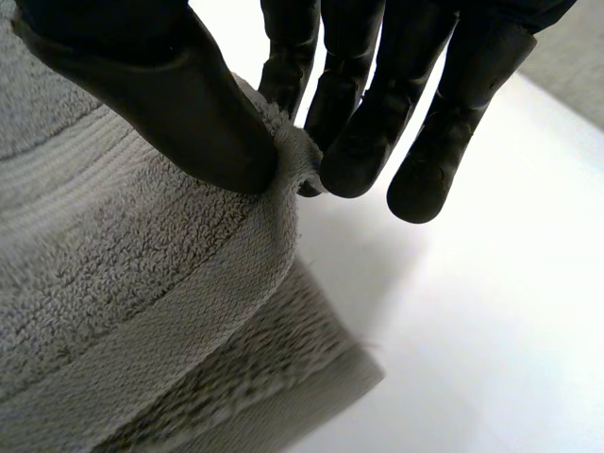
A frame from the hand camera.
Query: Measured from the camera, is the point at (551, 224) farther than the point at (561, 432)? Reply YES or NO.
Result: YES
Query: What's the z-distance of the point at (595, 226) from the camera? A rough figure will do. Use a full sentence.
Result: Measured from the camera, the point at (595, 226) is 0.29 meters away.
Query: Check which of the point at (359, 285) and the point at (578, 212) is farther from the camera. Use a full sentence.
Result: Checking the point at (359, 285) against the point at (578, 212), the farther from the camera turns out to be the point at (578, 212).
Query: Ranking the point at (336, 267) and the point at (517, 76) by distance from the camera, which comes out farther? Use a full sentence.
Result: When the point at (336, 267) and the point at (517, 76) are compared by camera distance, the farther is the point at (517, 76).
